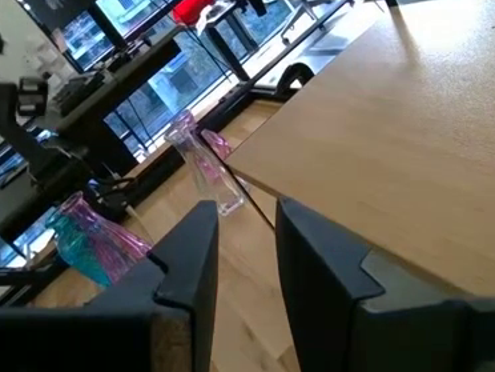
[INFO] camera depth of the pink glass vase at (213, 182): 62 centimetres.
